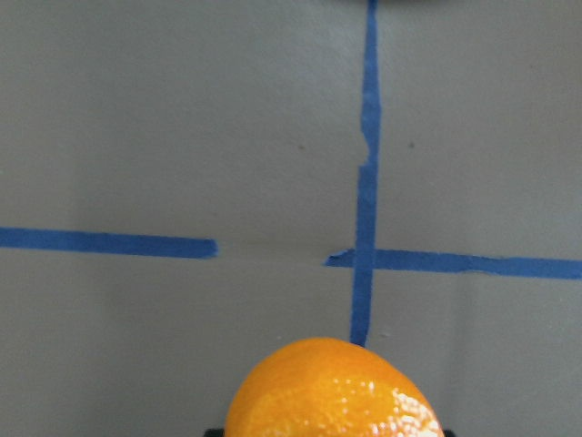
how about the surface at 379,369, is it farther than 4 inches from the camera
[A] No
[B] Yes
B
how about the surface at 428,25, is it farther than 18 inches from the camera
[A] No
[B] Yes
A
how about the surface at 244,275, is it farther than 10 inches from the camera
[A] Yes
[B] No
B
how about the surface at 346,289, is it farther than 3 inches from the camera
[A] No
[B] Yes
B
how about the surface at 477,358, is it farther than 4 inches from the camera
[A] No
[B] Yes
B
